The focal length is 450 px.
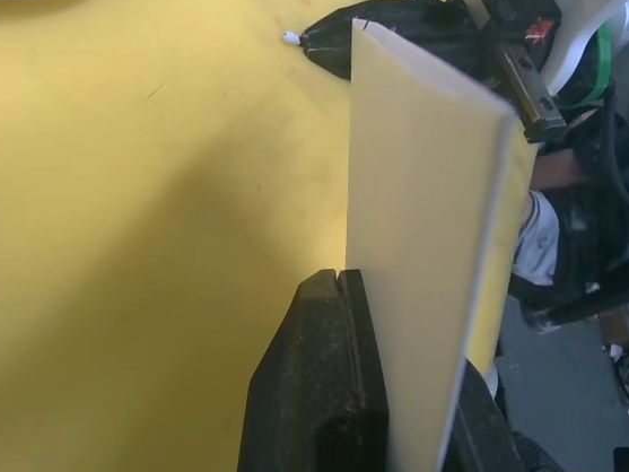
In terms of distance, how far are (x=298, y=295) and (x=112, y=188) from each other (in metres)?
0.060

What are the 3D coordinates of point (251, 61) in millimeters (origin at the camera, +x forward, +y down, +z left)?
(161, -63, 23)

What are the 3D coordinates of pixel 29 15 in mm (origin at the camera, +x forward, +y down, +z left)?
(113, -56, 73)

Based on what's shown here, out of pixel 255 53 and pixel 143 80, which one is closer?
pixel 143 80

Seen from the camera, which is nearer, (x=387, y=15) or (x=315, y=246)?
(x=315, y=246)

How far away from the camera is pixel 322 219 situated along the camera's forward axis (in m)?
0.146

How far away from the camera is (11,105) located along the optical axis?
0.103 m

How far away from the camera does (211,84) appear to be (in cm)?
14.4

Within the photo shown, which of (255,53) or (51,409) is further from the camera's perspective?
(255,53)

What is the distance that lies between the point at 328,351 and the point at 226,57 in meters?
0.124

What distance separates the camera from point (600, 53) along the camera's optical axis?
0.649 feet

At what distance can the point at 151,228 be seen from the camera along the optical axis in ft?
0.359

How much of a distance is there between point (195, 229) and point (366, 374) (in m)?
0.071

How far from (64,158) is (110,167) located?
0.40 inches

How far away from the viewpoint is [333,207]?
15.2cm

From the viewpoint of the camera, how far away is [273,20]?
6.97 inches

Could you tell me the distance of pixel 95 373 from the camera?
0.293 feet
